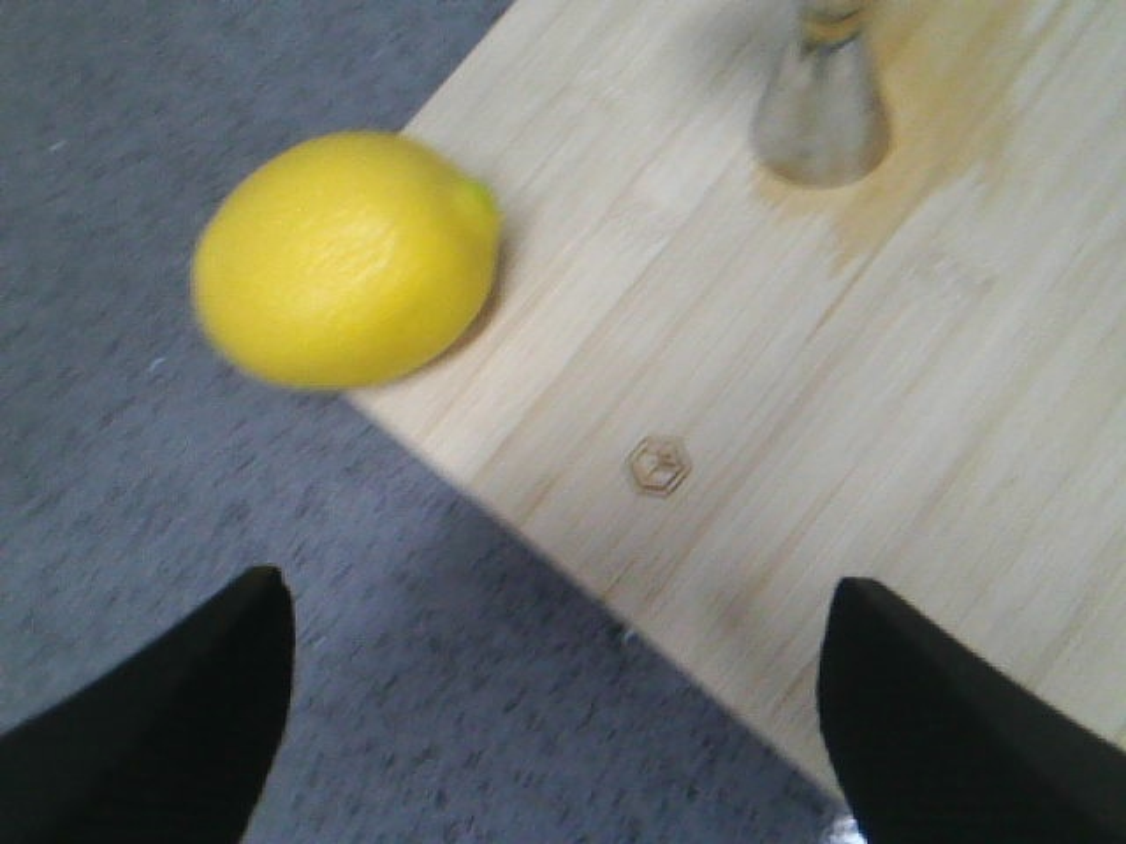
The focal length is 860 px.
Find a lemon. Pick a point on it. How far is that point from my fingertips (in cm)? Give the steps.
Where the fingertips would meet: pixel (560, 633), depth ~ 11.6 cm
Lemon: pixel (345, 255), depth ~ 20.9 cm
Forward = object depth - fingertip depth = 20.9 - 11.6 = 9.3 cm
Right of the fingertips ~ -5.2 cm
Down from the fingertips ~ -6.4 cm
Straight-line distance = sqrt(forward**2 + right**2 + down**2) = sqrt(9.3**2 + (-5.2)**2 + (-6.4)**2) = 12.4 cm
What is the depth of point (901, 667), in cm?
9.3
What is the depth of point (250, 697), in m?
0.098
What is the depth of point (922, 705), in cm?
8.9
